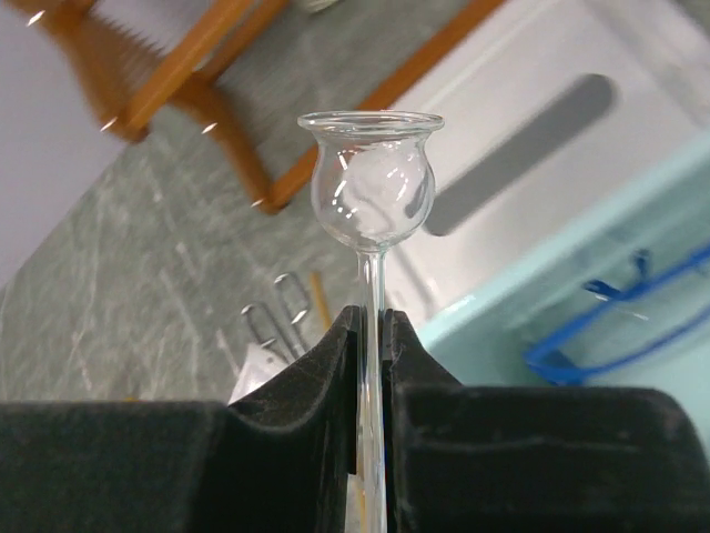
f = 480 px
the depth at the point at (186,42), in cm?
33.8
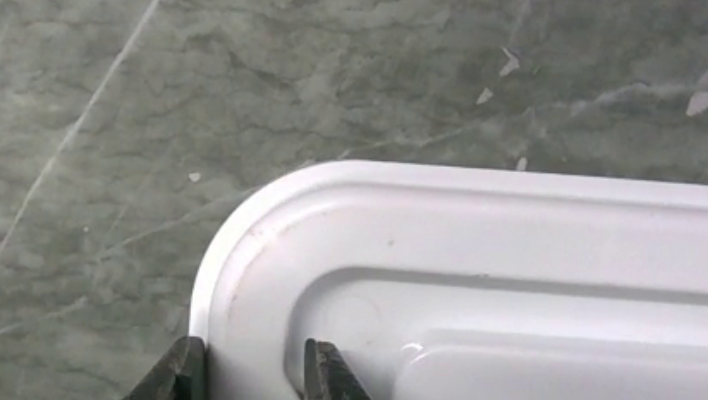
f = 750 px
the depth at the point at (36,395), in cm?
28.9
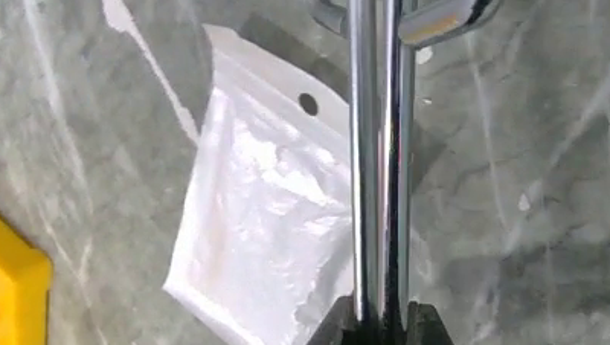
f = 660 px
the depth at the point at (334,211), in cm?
16.3
